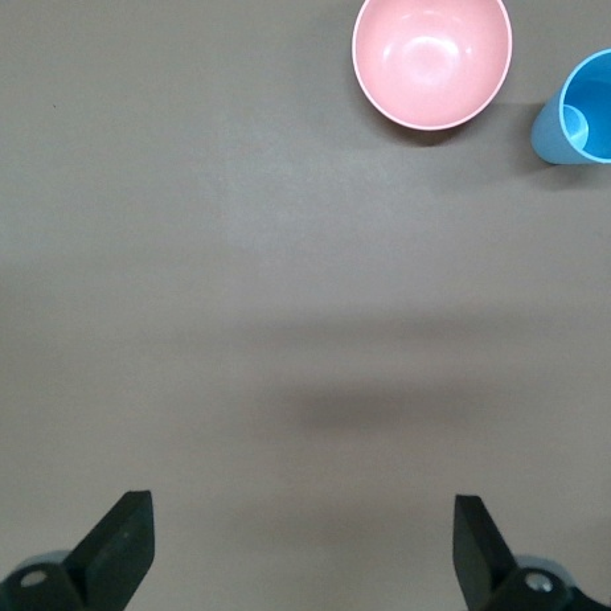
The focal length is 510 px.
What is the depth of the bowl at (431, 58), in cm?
43.4
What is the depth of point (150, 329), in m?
0.529
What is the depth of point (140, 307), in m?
0.526
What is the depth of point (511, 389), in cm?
52.8
